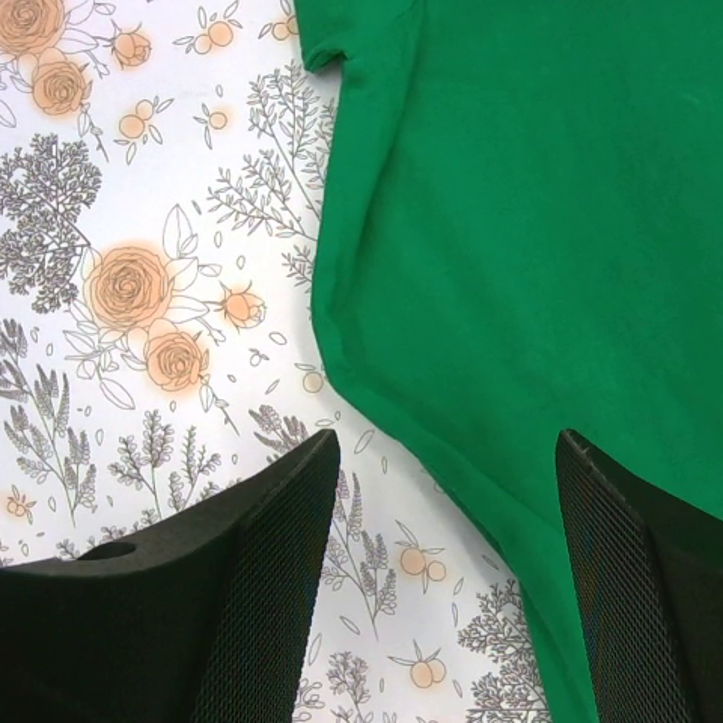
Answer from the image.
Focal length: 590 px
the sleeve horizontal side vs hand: left
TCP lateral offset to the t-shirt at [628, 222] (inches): right: 3.1
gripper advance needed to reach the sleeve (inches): 8.0
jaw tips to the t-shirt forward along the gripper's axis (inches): 5.3
